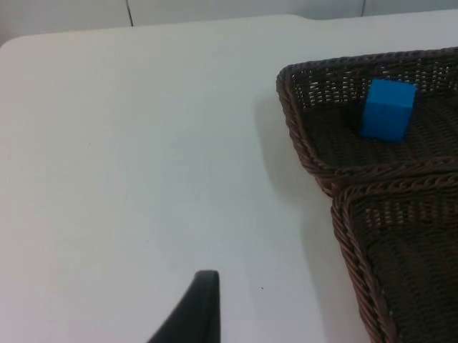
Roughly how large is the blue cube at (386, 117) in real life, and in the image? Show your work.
Real size ≈ 6.8 cm
Edges: (382, 139), (393, 81)
Size in pixels = √((393 − 382)² + (139 − 81)²) = 59 px
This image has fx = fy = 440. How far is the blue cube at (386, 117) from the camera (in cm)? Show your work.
Depth = focal length × real size / size in pixels = 440 × 6.8 / 59 = 50.7 cm
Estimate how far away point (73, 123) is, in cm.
58.7
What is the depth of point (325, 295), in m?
0.42
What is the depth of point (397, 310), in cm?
39.8
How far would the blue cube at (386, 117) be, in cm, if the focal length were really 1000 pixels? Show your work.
Depth = focal length × real size / size in pixels = 1000 × 6.8 / 59 = 115.3 cm
